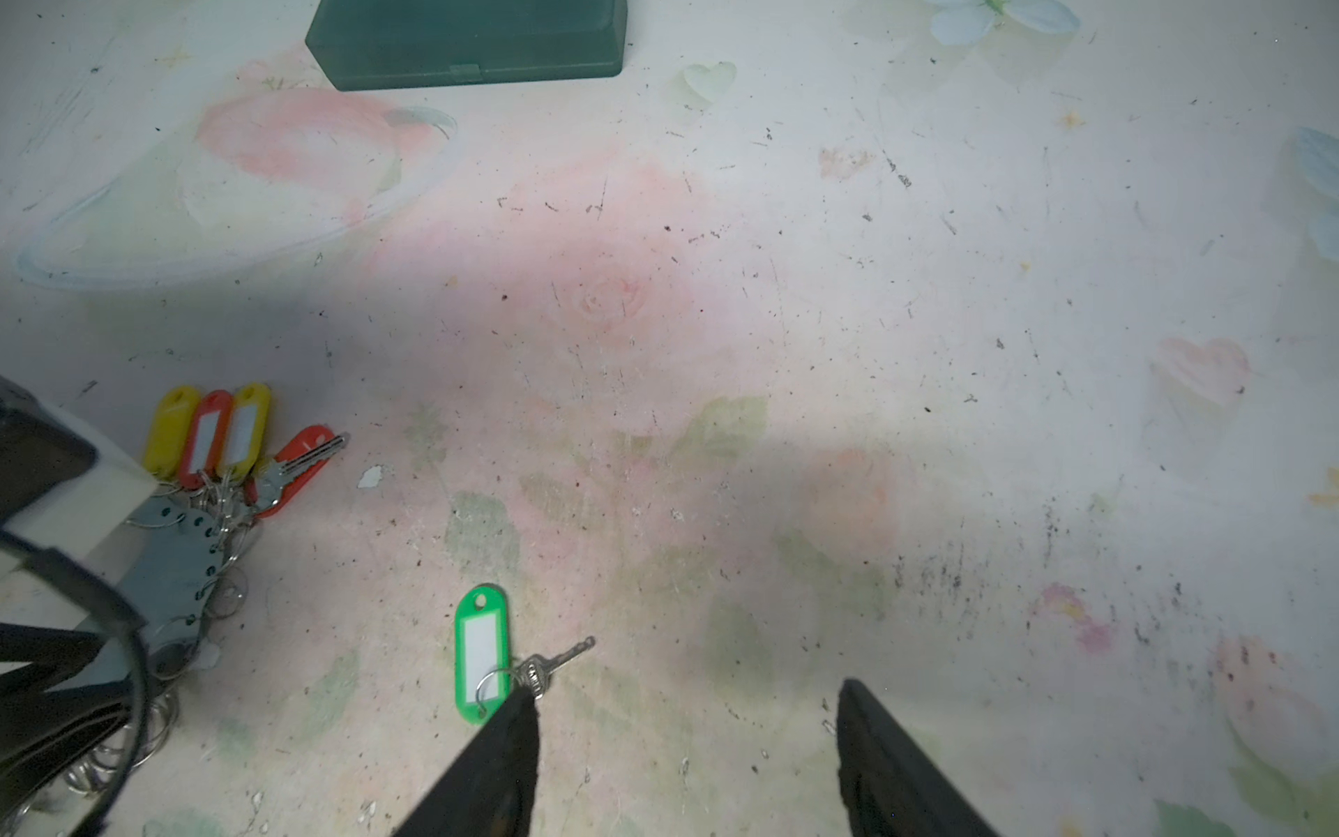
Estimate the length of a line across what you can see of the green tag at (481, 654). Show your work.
True size ~ 2.3 cm
Endpoints: (455, 654), (509, 654)
Apparent size = 509 - 455 = 54 px
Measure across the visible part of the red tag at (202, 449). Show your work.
True size ~ 4.8 cm
Endpoints: (191, 490), (220, 390)
Apparent size = sqrt((220 - 191)**2 + (490 - 390)**2) = 104 px
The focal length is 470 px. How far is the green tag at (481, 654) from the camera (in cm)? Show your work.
Depth = focal length * true size / apparent size = 470 * 2.3 / 54 = 20.0 cm
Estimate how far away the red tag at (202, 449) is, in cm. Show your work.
Depth = focal length * true size / apparent size = 470 * 4.8 / 104 = 21.7 cm
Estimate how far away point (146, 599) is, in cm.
21.2
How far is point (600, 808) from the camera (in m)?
0.18
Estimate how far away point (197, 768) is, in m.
0.19
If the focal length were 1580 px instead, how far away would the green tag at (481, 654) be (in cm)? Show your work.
Depth = focal length * true size / apparent size = 1580 * 2.3 / 54 = 67.3 cm
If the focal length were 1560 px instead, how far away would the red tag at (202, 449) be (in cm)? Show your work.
Depth = focal length * true size / apparent size = 1560 * 4.8 / 104 = 72.0 cm
